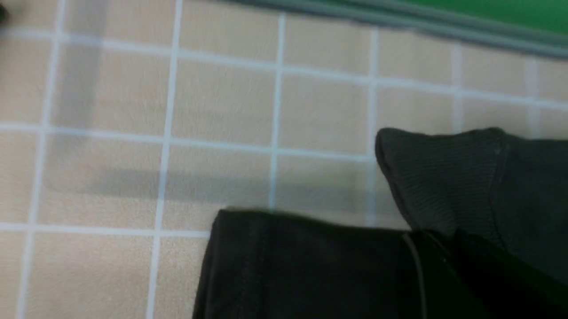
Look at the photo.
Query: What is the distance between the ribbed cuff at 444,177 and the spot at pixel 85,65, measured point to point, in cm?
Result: 16.2
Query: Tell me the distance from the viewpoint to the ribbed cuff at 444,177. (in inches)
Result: 7.1
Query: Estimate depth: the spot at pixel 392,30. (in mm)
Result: 199
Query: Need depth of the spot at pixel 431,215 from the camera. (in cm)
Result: 17.1
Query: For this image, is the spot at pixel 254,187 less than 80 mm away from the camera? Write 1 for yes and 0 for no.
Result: 0
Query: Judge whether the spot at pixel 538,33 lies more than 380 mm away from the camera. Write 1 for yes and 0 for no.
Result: 0
